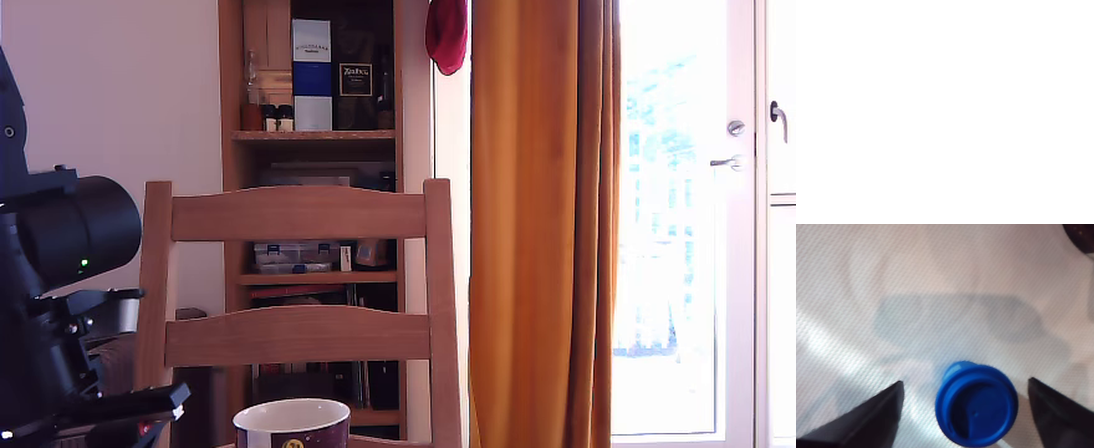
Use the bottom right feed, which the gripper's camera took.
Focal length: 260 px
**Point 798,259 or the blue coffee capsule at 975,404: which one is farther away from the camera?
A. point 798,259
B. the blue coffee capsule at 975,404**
A.

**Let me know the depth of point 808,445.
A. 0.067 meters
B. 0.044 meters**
A.

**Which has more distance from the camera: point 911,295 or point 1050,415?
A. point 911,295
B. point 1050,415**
A.

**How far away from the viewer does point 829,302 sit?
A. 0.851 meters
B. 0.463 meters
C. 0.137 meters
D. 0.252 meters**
C.

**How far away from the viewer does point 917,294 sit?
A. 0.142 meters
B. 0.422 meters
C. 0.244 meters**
A.

